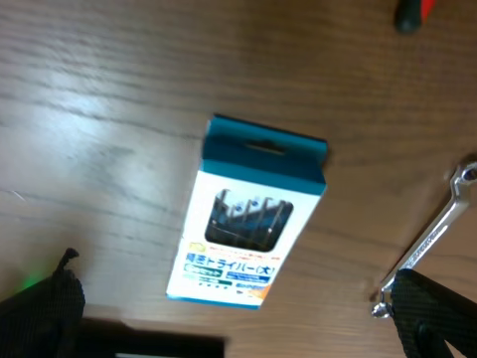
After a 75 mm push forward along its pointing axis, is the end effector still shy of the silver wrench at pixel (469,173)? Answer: Yes
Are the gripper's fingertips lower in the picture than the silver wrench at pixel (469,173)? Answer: Yes.
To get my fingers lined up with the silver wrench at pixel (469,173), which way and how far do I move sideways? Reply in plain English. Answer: It's 157 mm to the right.
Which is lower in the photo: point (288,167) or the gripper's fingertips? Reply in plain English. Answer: The gripper's fingertips are lower in the photo.
